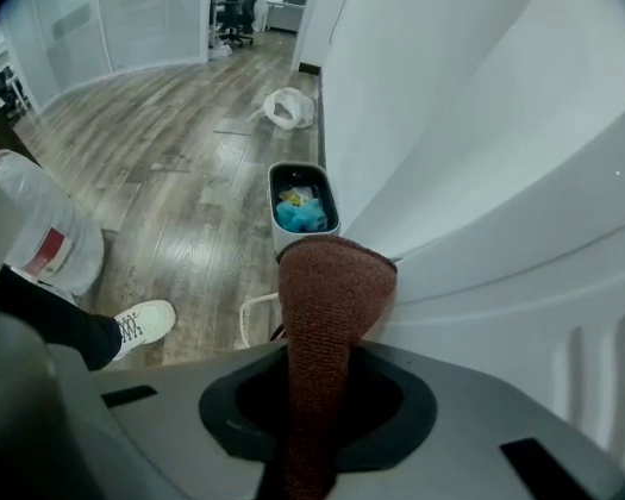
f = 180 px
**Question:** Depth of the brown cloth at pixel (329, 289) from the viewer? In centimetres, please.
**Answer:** 8.5 centimeters.

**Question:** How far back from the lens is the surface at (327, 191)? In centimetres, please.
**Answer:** 50.5 centimeters.

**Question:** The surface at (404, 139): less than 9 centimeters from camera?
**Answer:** No.

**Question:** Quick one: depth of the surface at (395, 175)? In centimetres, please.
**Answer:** 24.4 centimeters.

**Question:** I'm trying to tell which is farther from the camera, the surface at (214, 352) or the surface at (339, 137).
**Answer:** The surface at (339, 137).

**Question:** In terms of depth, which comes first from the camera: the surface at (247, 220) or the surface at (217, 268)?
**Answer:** The surface at (217, 268).

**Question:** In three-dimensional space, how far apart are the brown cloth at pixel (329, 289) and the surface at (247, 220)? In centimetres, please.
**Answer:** 56.0 centimeters.

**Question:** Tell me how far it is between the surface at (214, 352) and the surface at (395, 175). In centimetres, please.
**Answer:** 56.3 centimeters.

